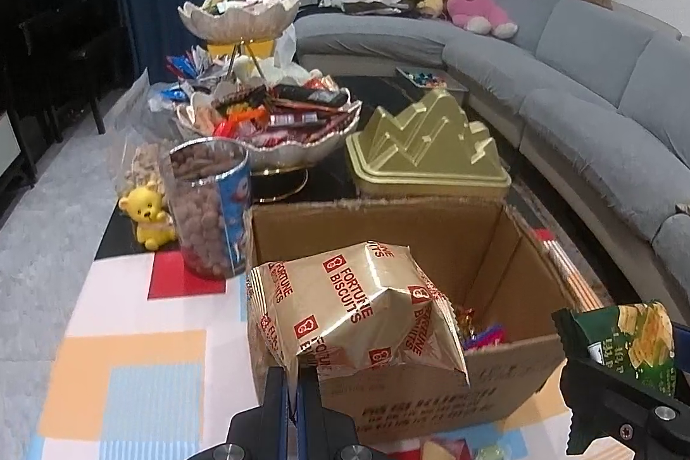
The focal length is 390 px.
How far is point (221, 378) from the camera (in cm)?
36.9
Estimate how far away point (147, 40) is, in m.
2.08
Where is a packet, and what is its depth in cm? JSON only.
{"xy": [346, 310], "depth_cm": 10.9}
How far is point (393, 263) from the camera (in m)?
0.12
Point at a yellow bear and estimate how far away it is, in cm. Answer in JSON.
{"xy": [142, 202], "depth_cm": 46.4}
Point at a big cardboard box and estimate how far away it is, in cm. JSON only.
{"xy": [476, 248], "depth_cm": 34.7}
